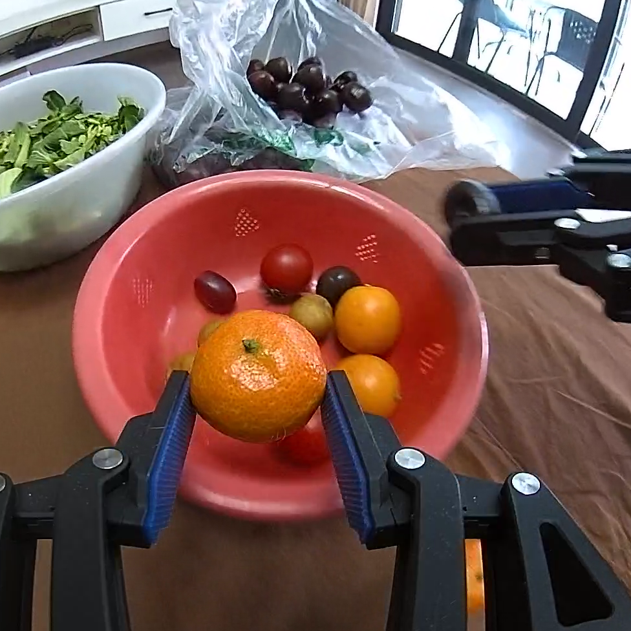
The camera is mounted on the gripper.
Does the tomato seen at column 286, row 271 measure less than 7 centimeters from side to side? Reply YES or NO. YES
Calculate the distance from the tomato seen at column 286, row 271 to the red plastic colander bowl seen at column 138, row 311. 3.5 inches
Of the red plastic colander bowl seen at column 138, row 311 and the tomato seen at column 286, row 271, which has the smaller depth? The red plastic colander bowl
